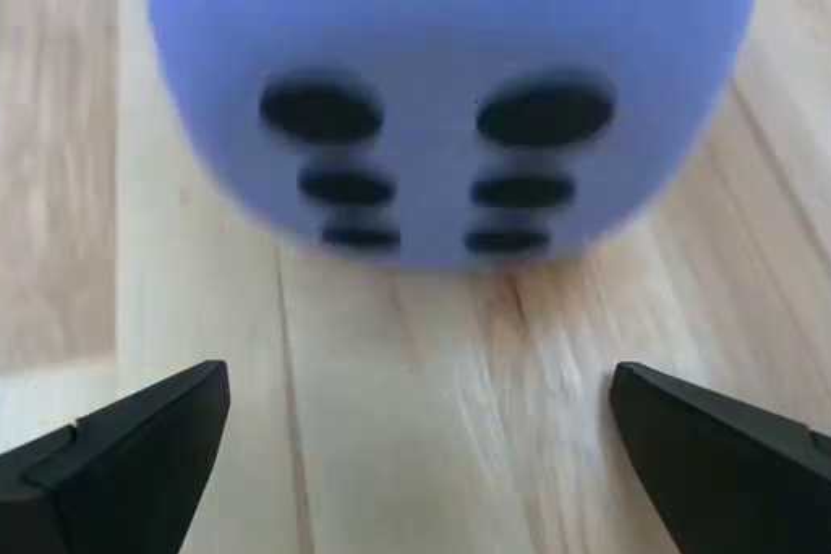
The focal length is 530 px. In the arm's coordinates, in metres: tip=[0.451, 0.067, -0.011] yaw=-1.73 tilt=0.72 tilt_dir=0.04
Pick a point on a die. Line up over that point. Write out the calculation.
Die: at (447, 112)
Where the gripper would land: (425, 382)
Error right in the image ≈ 0.007 m
Error up in the image ≈ 0.024 m
Image right, in the arm's axes = (cos(yaw), sin(yaw)) = (cos(-1.73), sin(-1.73)) = (-0.159, -0.987)
Image up, in the arm's axes = (-sin(yaw), cos(yaw)) = (0.987, -0.159)
Move = error right × image right + error up × image up = 0.007 × (-0.159, -0.987) + 0.024 × (0.987, -0.159) = (0.023, -0.011) m
Target = tip + move = (0.451, 0.067) + (0.023, -0.011) = (0.474, 0.056) m
Distance to move = √(0.023² + (-0.011)²) = 0.025 m
Lined up to begin with (within 0.02 m)? 0.025 ≥ 0.02, so no
